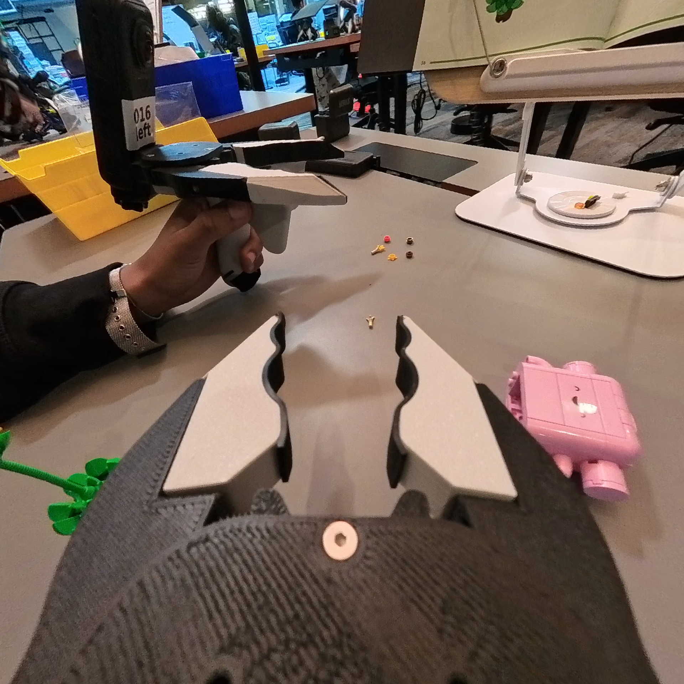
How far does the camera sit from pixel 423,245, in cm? 32.4
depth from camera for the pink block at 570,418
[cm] 14.1
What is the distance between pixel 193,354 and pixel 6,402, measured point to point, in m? 0.138
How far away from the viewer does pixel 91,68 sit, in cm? 17.6
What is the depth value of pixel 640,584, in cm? 12.4
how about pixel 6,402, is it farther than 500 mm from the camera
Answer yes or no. No
